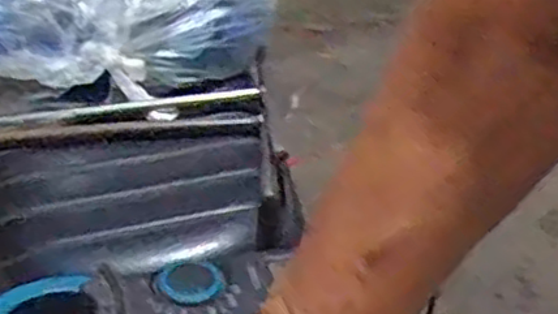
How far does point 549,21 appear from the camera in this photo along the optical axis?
0.250m

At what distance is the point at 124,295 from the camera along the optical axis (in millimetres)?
375

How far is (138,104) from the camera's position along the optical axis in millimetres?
500

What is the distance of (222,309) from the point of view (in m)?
0.366

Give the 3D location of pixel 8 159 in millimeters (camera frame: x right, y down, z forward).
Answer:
(-148, 2, 465)

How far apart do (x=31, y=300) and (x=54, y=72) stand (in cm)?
16.2

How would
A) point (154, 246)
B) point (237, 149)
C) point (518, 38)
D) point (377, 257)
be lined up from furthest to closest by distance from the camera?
point (237, 149)
point (154, 246)
point (377, 257)
point (518, 38)

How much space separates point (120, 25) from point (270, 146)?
0.380 feet

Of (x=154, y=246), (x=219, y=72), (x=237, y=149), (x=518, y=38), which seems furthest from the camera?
(x=219, y=72)

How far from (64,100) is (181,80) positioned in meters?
0.071

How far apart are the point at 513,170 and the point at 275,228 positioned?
16.7 centimetres

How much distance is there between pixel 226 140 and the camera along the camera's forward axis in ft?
1.571

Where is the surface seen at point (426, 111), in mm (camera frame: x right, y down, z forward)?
(49, -15, 274)

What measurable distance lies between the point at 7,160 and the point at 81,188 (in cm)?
4.6

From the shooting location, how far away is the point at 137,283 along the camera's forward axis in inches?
14.94

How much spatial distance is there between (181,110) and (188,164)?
0.149ft

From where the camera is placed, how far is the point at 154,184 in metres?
0.457

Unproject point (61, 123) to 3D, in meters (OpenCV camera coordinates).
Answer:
(-0.125, -0.019, 0.489)

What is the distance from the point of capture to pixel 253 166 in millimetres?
461

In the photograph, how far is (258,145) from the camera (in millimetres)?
473

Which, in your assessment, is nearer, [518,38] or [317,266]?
[518,38]

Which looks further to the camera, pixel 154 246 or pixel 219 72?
pixel 219 72
